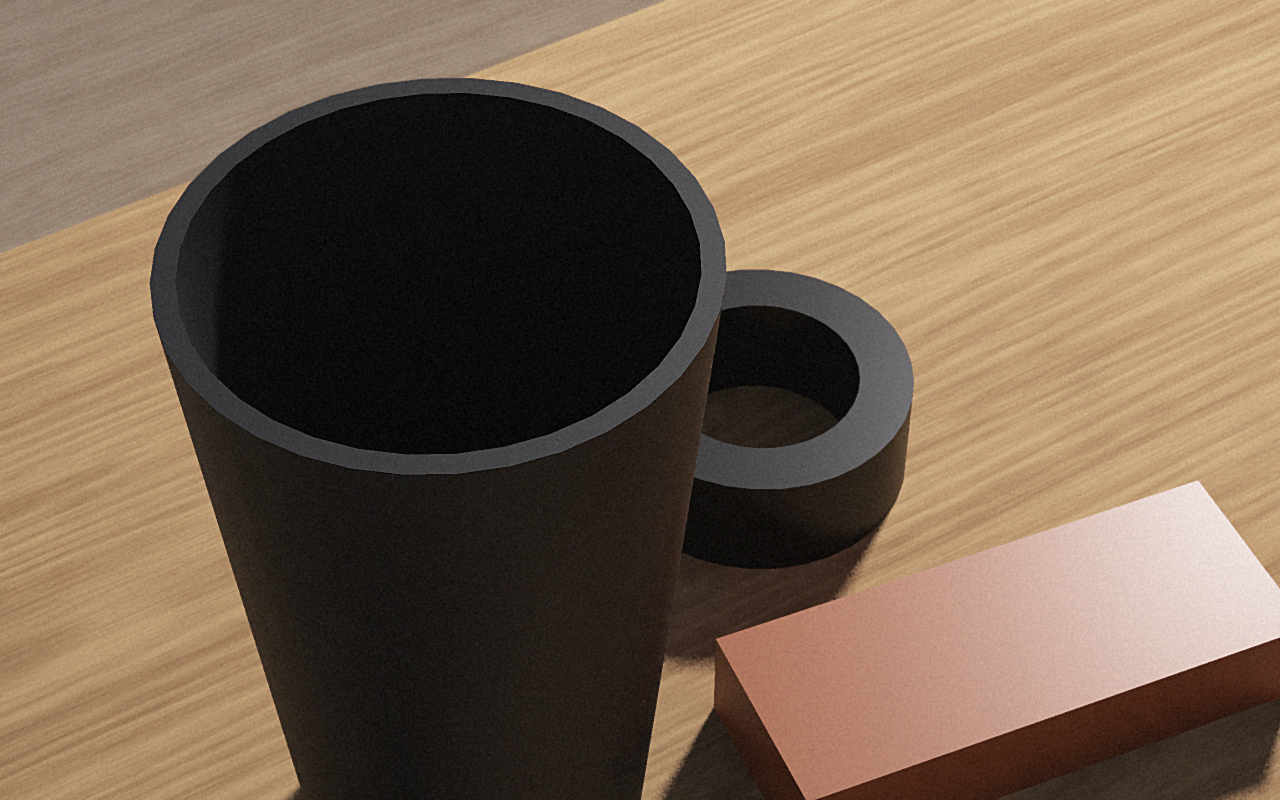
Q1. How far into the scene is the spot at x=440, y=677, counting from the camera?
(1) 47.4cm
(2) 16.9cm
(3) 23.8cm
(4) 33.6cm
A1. 4

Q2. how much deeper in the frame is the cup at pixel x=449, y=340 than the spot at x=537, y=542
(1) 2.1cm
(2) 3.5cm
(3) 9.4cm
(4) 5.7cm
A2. 4

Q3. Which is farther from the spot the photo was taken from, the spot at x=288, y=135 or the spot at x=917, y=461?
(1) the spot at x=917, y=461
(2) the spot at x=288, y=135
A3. 1

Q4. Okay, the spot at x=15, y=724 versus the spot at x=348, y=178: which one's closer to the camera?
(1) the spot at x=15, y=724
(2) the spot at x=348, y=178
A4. 2

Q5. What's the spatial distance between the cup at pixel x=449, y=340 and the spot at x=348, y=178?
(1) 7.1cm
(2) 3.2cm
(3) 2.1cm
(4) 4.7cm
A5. 2

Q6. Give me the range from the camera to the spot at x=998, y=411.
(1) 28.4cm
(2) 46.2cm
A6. 2

